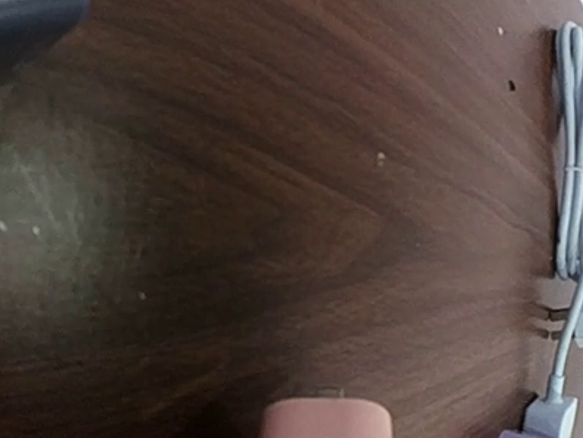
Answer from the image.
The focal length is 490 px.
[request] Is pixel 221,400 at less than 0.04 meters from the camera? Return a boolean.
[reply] False
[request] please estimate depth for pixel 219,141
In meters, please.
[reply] Its depth is about 0.095 meters.
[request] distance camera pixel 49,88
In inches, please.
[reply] It's about 2.8 inches away.
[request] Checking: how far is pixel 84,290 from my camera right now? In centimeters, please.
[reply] Depth: 7.6 centimeters.
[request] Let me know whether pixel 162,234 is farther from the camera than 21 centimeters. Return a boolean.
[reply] False
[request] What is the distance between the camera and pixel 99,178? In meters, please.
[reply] 0.078 meters or so.
